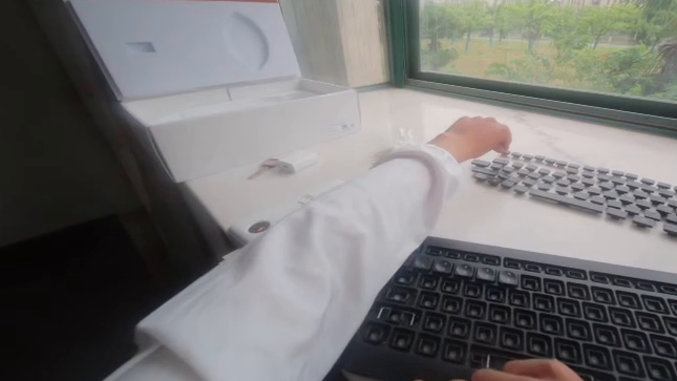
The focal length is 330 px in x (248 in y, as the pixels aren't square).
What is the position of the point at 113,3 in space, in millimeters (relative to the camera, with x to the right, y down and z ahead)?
(-375, -421, 600)

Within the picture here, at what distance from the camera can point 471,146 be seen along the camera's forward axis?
1.255 ft

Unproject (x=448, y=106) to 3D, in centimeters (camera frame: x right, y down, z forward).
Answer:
(34.3, -34.5, 95.5)

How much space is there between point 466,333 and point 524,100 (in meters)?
0.82

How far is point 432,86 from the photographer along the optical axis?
1013mm

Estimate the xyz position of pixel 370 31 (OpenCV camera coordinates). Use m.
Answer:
(0.140, -1.102, 1.567)

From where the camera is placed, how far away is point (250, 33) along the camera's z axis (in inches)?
27.84

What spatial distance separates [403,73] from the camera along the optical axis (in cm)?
106.3

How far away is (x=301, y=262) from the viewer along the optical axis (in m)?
0.23

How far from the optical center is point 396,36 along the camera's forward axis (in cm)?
97.2

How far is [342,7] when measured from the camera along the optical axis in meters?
1.65

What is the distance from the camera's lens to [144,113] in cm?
73.1

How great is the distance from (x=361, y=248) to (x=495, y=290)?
13.0 cm

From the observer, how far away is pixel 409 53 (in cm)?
101.9

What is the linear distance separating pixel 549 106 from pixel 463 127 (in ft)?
1.77
